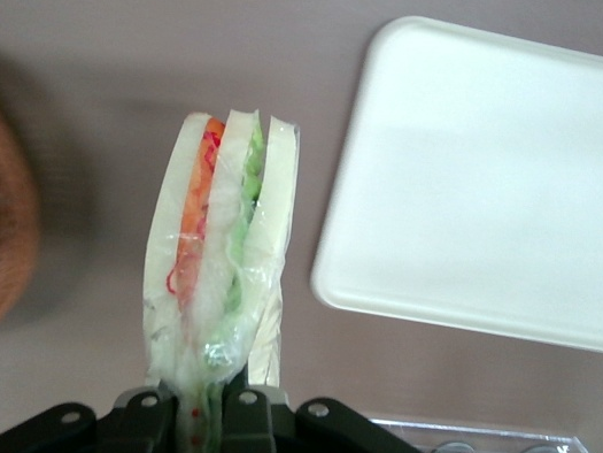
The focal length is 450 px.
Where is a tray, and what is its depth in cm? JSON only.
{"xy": [496, 173], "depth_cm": 39.6}
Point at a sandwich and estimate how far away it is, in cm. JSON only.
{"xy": [222, 242], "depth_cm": 14.0}
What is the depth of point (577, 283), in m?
0.43
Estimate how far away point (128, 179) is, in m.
0.40
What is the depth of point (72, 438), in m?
0.10
